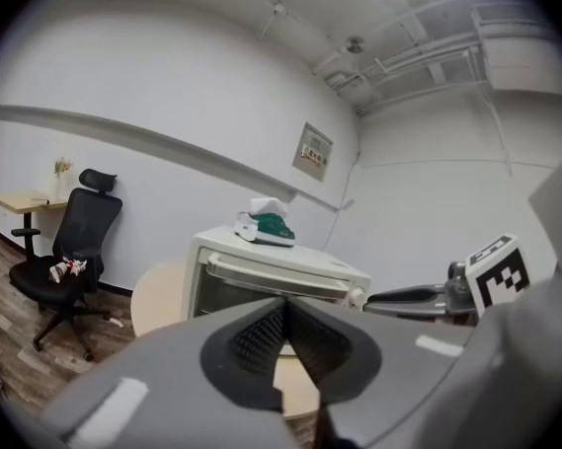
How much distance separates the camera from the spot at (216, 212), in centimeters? 126.6 centimeters
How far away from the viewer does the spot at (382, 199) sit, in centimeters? 144.4 centimeters
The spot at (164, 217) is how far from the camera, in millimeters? 1051 millimeters
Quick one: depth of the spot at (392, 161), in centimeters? 141.1 centimeters
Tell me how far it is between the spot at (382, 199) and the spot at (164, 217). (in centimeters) 212.9 centimeters
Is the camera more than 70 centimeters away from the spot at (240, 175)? yes
